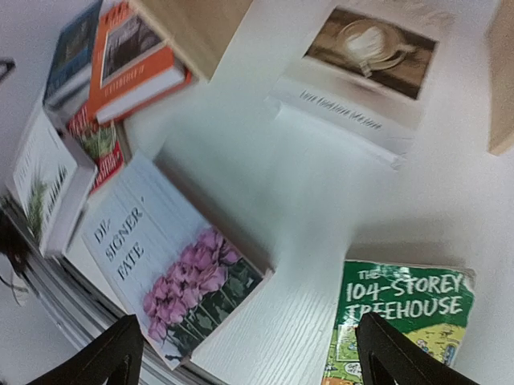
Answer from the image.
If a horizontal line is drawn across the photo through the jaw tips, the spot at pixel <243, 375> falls below it.
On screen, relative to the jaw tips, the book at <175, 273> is higher.
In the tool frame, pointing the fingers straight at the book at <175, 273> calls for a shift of 7.7 cm to the left and 10.8 cm down.
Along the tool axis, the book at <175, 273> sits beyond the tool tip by 14.8 cm.
